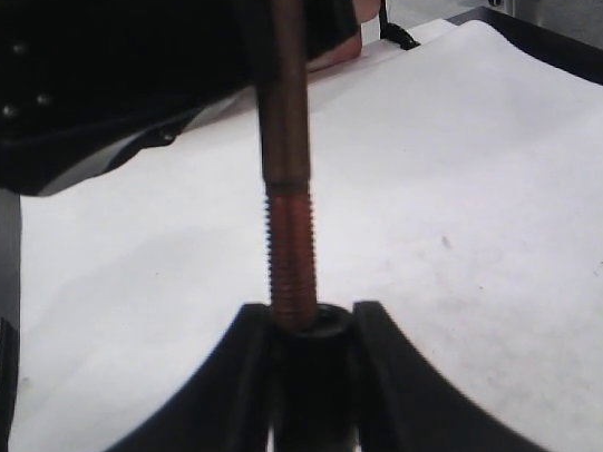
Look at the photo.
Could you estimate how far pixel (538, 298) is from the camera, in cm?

37.3 cm

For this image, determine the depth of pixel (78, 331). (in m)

0.436 m

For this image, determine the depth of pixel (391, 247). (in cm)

43.7 cm

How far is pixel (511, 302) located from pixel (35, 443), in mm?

325 mm

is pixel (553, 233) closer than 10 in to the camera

nope

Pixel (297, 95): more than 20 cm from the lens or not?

nope

